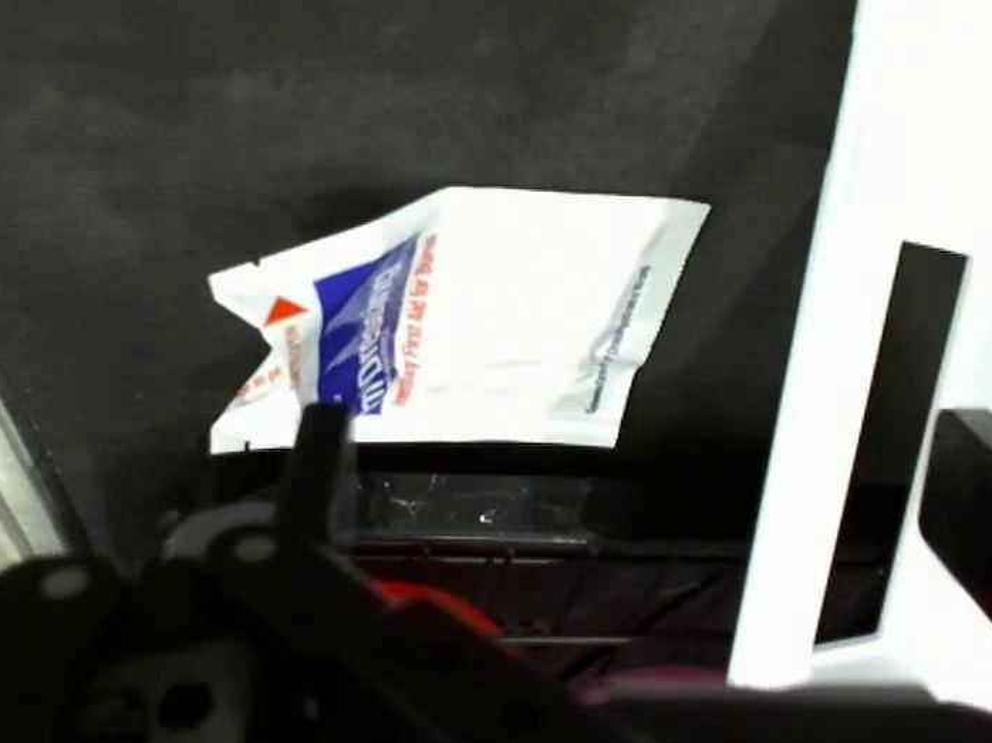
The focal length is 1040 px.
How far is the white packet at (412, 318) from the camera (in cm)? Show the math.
Real span ≈ 12.4 cm
Opposite edges: (248, 321), (664, 314)
Span in pixels = √((664 - 248)² + (321 - 314)²) = 416 px
Depth = focal length · real span / span in pixels = 1040 · 12.4 / 416 = 31.0 cm
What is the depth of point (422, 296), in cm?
30.3
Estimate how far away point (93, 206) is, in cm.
27.5
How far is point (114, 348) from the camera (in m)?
0.321
